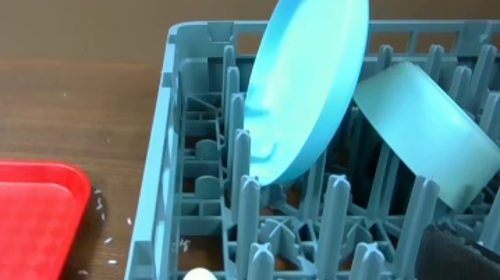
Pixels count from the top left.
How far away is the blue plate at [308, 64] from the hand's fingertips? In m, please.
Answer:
0.286
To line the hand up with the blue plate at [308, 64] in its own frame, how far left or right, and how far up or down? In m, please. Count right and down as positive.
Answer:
(0.083, 0.069)
